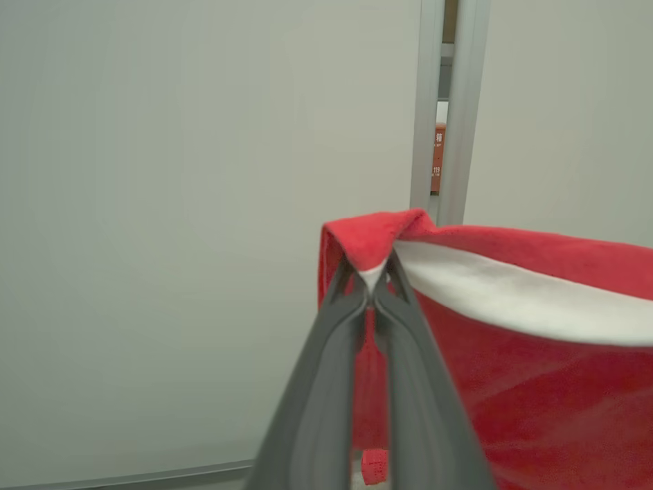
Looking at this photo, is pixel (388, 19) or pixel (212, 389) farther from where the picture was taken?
Pixel (212, 389).
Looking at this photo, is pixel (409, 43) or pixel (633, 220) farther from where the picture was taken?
Pixel (633, 220).
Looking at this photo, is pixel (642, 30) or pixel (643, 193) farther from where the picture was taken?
Pixel (643, 193).
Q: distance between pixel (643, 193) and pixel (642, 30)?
23.1 centimetres.
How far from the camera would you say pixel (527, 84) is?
40.4 centimetres.
